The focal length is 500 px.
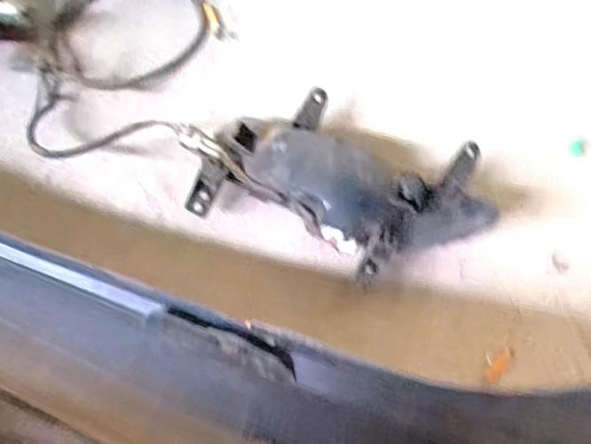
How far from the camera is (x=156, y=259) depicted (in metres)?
0.513

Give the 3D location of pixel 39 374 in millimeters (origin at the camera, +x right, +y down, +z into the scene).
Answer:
(-233, 139, 453)

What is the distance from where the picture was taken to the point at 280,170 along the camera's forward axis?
463 millimetres

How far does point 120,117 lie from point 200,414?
1.083ft

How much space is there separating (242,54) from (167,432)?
41.6 centimetres

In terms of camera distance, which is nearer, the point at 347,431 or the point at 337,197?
the point at 347,431

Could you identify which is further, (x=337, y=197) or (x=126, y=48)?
(x=126, y=48)

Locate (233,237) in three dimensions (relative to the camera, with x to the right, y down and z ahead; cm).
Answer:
(-6.3, 1.6, 50.6)

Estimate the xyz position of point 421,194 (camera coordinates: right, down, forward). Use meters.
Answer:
(0.113, -0.025, 0.446)

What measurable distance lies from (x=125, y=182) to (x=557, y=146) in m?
0.463

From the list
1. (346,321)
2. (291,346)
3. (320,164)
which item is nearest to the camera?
(291,346)

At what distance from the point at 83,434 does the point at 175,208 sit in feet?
0.739

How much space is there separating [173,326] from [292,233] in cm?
16.0

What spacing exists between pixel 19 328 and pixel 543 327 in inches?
19.55

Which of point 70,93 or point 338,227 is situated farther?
point 70,93

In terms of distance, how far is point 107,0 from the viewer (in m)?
0.578

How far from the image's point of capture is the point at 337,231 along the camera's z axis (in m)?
0.443

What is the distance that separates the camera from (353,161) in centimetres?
43.7

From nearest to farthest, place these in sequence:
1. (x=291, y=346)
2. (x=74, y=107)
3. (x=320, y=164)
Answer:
(x=291, y=346) → (x=320, y=164) → (x=74, y=107)

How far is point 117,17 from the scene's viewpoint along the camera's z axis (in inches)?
22.36

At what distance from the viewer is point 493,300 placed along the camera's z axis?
48.4 centimetres

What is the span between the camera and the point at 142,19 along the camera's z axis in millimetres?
578

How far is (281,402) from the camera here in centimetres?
37.3
